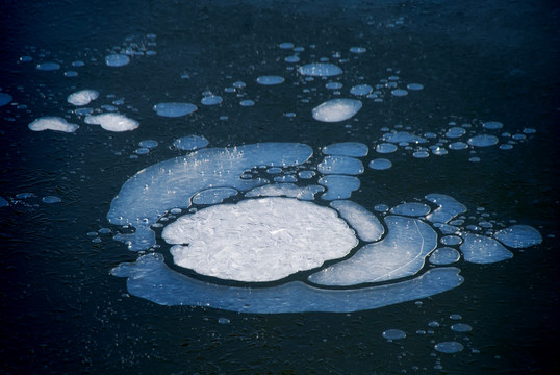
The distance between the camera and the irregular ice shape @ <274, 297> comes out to 5 feet.
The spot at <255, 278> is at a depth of 5 feet.
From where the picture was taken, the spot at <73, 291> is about 5 feet away.
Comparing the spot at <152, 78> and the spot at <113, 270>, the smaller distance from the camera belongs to the spot at <113, 270>.
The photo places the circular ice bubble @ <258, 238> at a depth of 5 feet.
